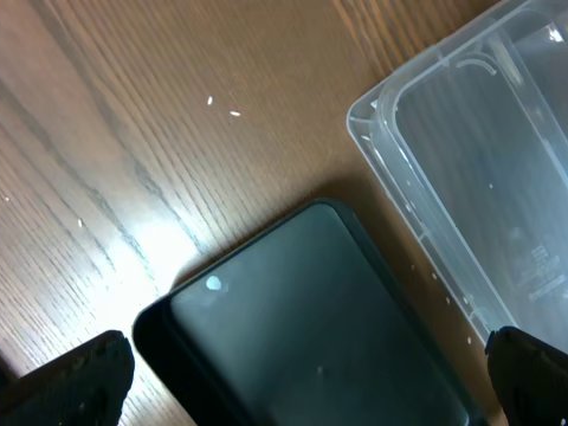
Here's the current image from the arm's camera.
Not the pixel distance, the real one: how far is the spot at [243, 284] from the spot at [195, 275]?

approx. 4.0 cm

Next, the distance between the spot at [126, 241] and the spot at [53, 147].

approx. 9.1 cm

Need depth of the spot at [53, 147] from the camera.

approx. 30.8 cm

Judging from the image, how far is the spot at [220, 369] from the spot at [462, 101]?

approx. 30.0 cm

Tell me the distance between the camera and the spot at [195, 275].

approx. 32.2 cm

